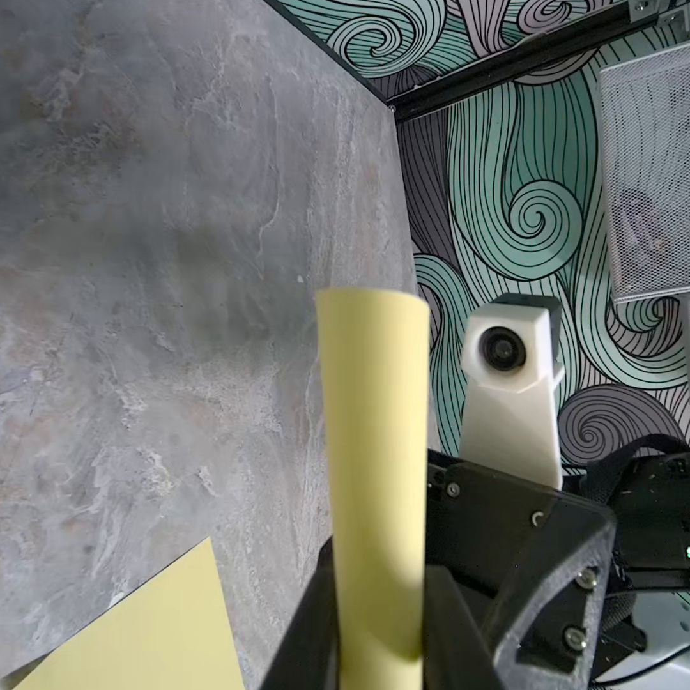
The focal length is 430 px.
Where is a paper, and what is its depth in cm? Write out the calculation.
Pixel: (147, 665)
Endpoints: (28, 673), (230, 627)
Size in the image = sqrt((230 - 28)^2 + (673 - 627)^2) = 207 px
Actual size: about 11.8 cm
Depth = focal length * actual size / size in the image = 430 * 11.8 / 207 = 24.5 cm
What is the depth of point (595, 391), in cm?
66.8
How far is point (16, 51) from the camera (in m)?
0.222
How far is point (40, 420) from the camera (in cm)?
21.4
